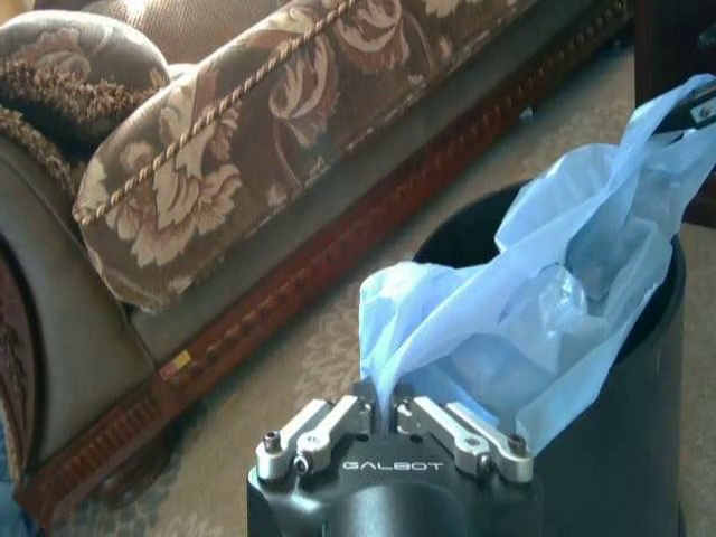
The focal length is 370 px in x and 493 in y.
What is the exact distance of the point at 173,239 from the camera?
1.874 feet

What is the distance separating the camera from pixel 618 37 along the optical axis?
1.048m

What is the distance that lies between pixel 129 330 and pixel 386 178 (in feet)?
1.817

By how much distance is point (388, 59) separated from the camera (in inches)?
26.27

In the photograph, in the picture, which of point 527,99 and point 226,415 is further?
point 527,99

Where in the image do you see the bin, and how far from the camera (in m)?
(627, 425), 0.253 m

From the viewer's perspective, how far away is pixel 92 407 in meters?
0.645

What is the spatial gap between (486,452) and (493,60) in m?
0.915

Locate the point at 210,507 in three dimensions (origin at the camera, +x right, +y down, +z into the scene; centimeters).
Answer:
(-26.8, 31.0, 63.8)

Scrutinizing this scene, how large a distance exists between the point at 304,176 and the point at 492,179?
53.7cm

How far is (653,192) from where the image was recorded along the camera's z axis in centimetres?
24.9

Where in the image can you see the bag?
(536, 303)

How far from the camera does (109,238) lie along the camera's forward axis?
1.790ft

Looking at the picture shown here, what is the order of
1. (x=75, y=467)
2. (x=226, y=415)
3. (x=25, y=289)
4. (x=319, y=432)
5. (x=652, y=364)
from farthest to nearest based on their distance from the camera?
1. (x=226, y=415)
2. (x=75, y=467)
3. (x=25, y=289)
4. (x=652, y=364)
5. (x=319, y=432)

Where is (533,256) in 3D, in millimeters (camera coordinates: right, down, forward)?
(98, -7, 210)

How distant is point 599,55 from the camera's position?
1139 mm

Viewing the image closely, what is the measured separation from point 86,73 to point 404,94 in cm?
55.1

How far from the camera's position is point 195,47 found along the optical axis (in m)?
1.275

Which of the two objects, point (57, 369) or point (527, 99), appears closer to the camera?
point (57, 369)
